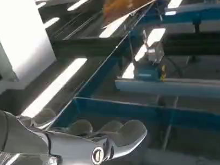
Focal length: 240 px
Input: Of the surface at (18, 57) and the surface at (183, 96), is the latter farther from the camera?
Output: Nope.
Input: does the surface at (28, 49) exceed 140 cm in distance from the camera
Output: Yep.
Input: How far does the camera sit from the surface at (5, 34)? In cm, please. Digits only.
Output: 299
